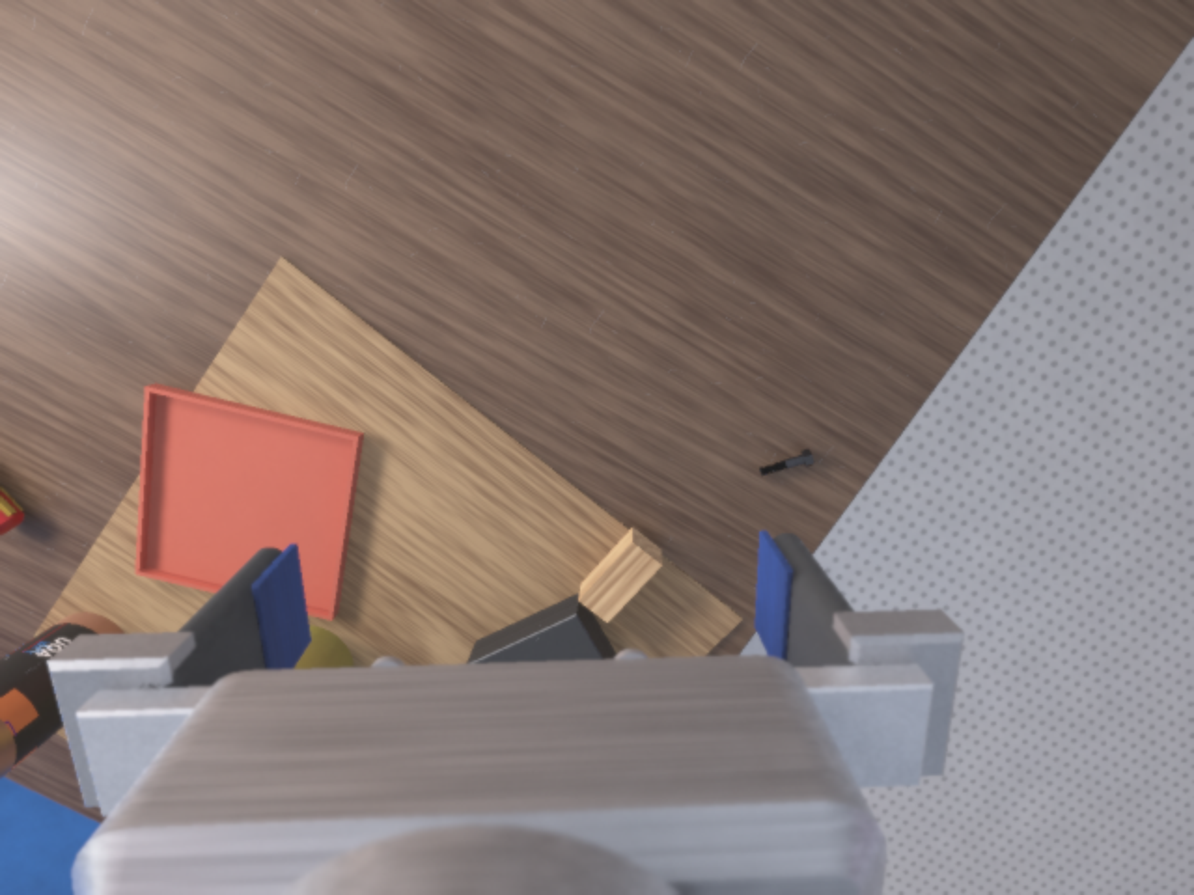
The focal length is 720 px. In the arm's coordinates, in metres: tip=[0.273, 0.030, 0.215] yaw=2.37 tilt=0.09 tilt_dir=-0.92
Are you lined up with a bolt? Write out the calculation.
Bolt: at (790, 463)
Where the gripper would land: (600, 369)
Error right in the picture ≈ 0.111 m
Error up in the picture ≈ -0.055 m
Picture right, in the arm's axes = (cos(yaw), sin(yaw)) = (cos(2.37), sin(2.37)) = (-0.717, 0.697)
Picture up, in the arm's axes = (-sin(yaw), cos(yaw)) = (-0.697, -0.717)
Move = error right · picture right + error up · picture up = 0.111 · (-0.717, 0.697) + (-0.055) · (-0.697, -0.717) = (-0.041, 0.117) m
Target = tip + move = (0.273, 0.030) + (-0.041, 0.117) = (0.232, 0.147) m
Length of the move = √((-0.041)² + 0.117²) = 0.124 m
Lined up (within 0.02 m)? 0.124 ≥ 0.02, so no
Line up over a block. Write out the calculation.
Block: at (620, 575)
Where the gripper would land: (600, 369)
Error right in the picture ≈ 0.011 m
Error up in the picture ≈ -0.119 m
Picture right, in the arm's axes = (cos(yaw), sin(yaw)) = (cos(2.37), sin(2.37)) = (-0.717, 0.697)
Picture up, in the arm's axes = (-sin(yaw), cos(yaw)) = (-0.697, -0.717)
Move = error right · picture right + error up · picture up = 0.011 · (-0.717, 0.697) + (-0.119) · (-0.697, -0.717) = (0.075, 0.093) m
Target = tip + move = (0.273, 0.030) + (0.075, 0.093) = (0.348, 0.123) m
Length of the move = √(0.075² + 0.093²) = 0.119 m
Lined up before the move (within 0.02 m)? 0.119 ≥ 0.02, so no
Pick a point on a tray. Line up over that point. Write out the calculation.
Tray: at (243, 493)
Where the gripper would land: (600, 369)
Error right in the picture ≈ -0.225 m
Error up in the picture ≈ -0.075 m
Picture right, in the arm's axes = (cos(yaw), sin(yaw)) = (cos(2.37), sin(2.37)) = (-0.717, 0.697)
Picture up, in the arm's axes = (-sin(yaw), cos(yaw)) = (-0.697, -0.717)
Move = error right · picture right + error up · picture up = -0.225 · (-0.717, 0.697) + (-0.075) · (-0.697, -0.717) = (0.214, -0.103) m
Target = tip + move = (0.273, 0.030) + (0.214, -0.103) = (0.487, -0.073) m
Length of the move = √(0.214² + (-0.103)²) = 0.237 m
Lined up before the move (within 0.02 m)? 0.237 ≥ 0.02, so no
